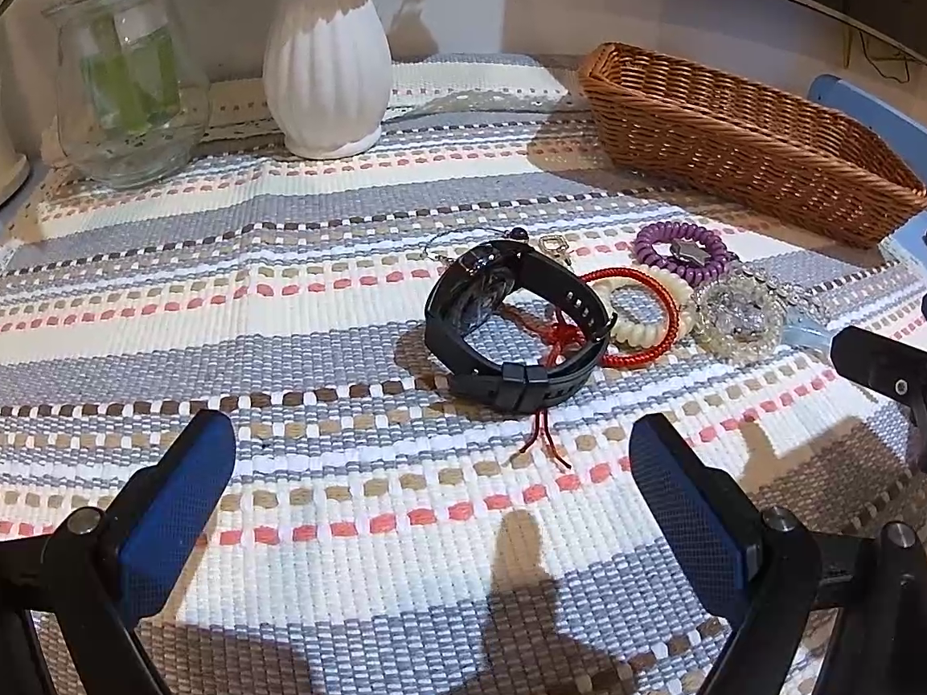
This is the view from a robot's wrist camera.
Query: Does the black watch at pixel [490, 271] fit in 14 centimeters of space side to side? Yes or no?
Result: Yes
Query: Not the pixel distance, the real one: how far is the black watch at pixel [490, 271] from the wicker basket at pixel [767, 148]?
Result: 20.8 centimeters
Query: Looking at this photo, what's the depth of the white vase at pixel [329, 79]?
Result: 29.6 centimeters
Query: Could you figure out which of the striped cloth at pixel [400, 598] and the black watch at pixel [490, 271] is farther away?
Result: The black watch
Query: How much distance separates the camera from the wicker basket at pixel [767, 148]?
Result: 24.8 centimeters
